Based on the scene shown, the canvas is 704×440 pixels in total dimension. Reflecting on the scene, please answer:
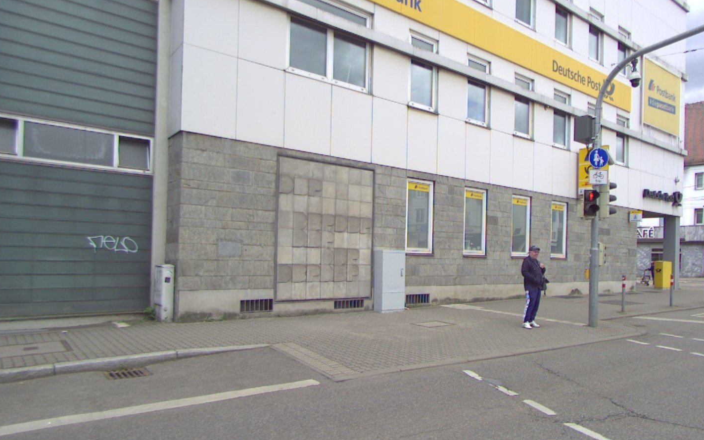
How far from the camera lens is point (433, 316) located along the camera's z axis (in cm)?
1064

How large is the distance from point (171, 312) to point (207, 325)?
38.4 inches

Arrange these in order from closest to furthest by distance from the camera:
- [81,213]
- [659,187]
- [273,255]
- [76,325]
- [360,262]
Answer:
[76,325]
[81,213]
[273,255]
[360,262]
[659,187]

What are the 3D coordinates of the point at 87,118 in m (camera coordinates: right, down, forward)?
(-4.93, -1.81, 9.23)

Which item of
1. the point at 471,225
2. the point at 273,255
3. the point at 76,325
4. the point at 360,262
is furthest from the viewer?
the point at 471,225

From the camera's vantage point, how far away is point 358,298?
39.1 feet

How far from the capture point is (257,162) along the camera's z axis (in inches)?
404

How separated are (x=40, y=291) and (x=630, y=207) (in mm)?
20727

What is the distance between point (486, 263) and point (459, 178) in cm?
271

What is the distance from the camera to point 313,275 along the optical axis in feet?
36.1

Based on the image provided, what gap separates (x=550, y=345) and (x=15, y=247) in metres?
9.24

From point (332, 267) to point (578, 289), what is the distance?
11.2 m

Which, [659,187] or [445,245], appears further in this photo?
[659,187]

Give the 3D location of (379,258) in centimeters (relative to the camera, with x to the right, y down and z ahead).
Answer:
(66, 91, 1179)

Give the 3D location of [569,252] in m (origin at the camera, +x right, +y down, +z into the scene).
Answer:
(7.93, 1.14, 17.69)

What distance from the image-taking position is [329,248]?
1125 centimetres

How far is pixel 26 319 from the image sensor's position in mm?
8427

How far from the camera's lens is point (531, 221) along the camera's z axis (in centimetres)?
1627

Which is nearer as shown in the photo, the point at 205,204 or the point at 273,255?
the point at 205,204

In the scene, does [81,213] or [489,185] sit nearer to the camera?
[81,213]

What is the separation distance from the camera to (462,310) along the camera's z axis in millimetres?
11474

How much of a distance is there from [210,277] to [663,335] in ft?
28.2

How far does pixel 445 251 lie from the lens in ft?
44.9
